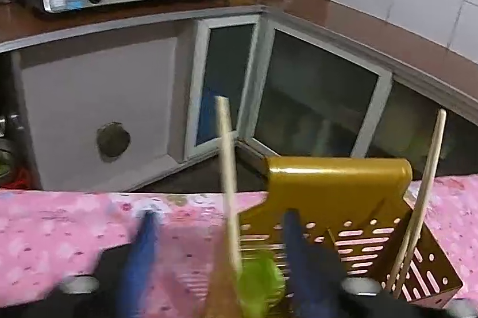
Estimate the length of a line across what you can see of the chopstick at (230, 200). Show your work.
Actual span: about 9.9 cm
Endpoints: (222, 96), (236, 274)
Span in the image = sqrt((236 - 222)^2 + (274 - 96)^2) = 179 px
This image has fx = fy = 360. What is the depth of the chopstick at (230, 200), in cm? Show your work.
Depth = focal length * actual span / span in the image = 360 * 9.9 / 179 = 19.9 cm
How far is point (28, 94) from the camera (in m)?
0.874
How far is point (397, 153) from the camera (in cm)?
111.5
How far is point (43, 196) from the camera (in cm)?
35.9
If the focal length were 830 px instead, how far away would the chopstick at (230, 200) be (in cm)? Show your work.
Depth = focal length * actual span / span in the image = 830 * 9.9 / 179 = 45.9 cm
